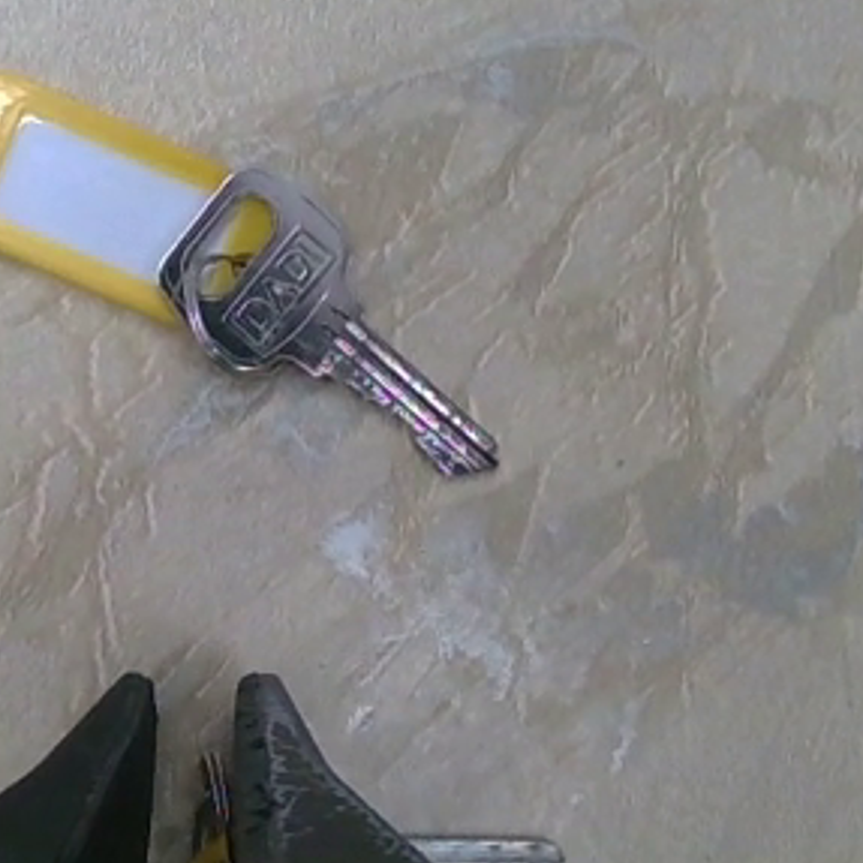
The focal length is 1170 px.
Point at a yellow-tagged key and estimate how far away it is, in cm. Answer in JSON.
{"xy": [61, 187], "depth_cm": 14.9}
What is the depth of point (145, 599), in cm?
15.3
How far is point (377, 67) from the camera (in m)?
0.160
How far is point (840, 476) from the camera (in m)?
0.176
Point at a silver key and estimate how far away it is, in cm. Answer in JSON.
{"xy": [290, 308], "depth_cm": 15.3}
